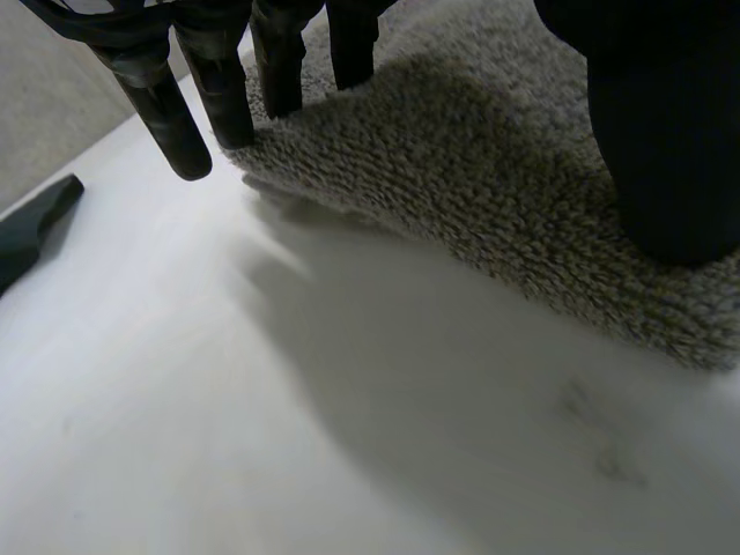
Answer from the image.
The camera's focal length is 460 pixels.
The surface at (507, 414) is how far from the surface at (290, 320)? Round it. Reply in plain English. About 9 cm apart.
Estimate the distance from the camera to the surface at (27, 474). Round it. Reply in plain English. The camera is 17 cm from the surface at (27, 474).
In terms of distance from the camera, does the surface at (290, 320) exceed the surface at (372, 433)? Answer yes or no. yes
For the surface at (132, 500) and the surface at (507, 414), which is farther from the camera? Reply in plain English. The farther one is the surface at (132, 500).
